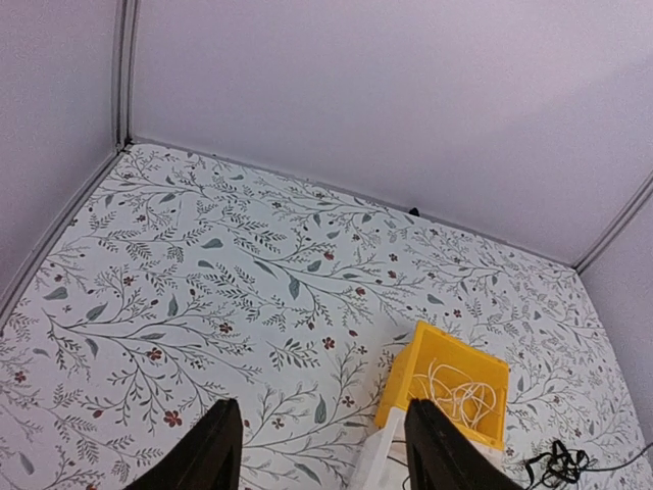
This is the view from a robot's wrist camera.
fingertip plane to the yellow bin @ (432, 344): 9 in.
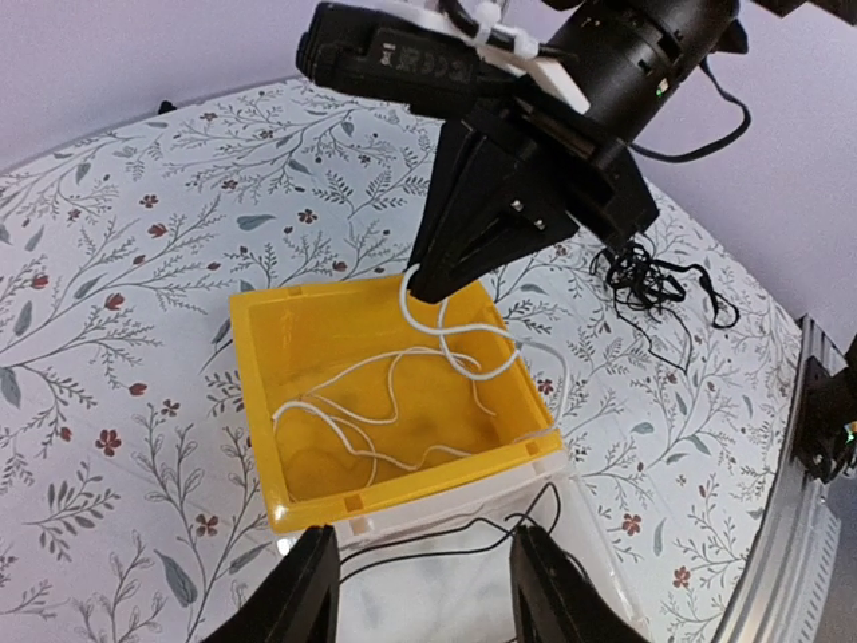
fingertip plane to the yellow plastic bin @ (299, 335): 6 in.
